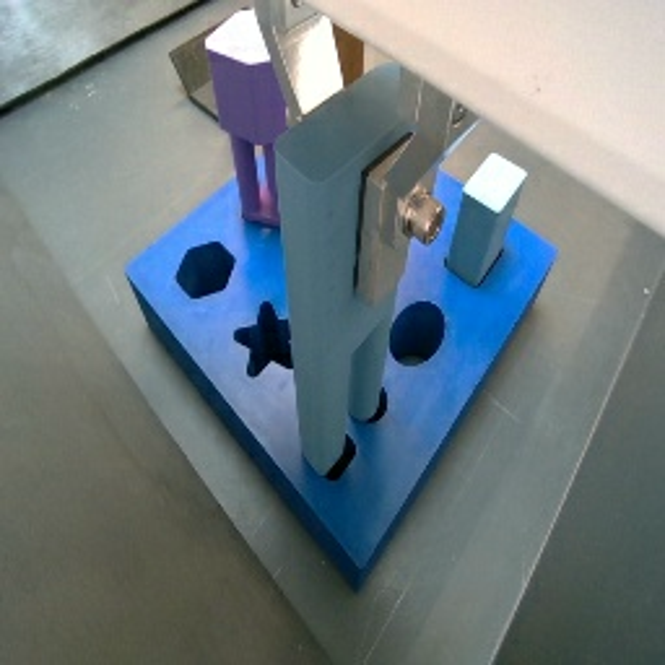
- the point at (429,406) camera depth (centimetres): 24.4
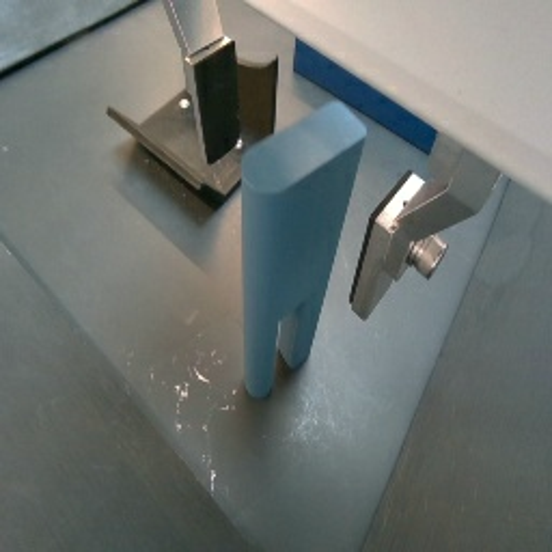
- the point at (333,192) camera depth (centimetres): 13.8
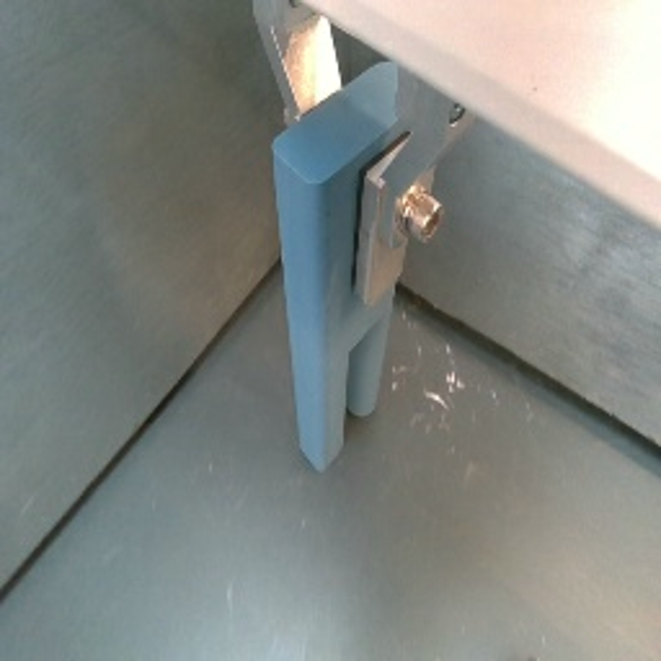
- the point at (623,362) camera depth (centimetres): 21.7
